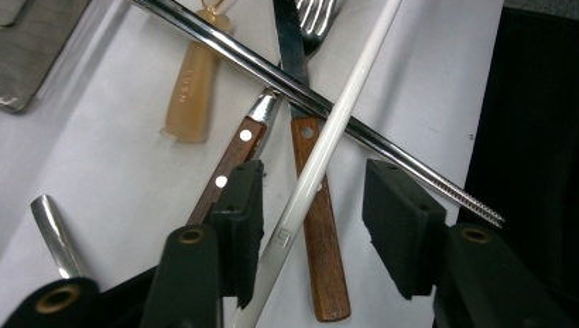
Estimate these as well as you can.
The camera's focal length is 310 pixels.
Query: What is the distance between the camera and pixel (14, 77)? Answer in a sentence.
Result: The z-distance from the camera to pixel (14, 77) is 16.3 centimetres.
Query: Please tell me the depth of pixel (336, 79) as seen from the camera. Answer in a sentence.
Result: The camera is separated from pixel (336, 79) by 17.5 centimetres.
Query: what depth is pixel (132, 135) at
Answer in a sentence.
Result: Judging by eye, pixel (132, 135) is 17.2 centimetres from the camera.
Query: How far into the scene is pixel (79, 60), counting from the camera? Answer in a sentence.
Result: Pixel (79, 60) has a depth from the camera of 18.5 centimetres.
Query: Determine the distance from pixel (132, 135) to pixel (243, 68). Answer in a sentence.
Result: The distance of pixel (132, 135) from pixel (243, 68) is about 7.4 centimetres.
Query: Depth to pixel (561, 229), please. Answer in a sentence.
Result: The distance from the camera to pixel (561, 229) is 18.5 centimetres.
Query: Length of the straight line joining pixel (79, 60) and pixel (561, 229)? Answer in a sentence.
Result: The segment joining pixel (79, 60) and pixel (561, 229) has a length of 31.1 centimetres.
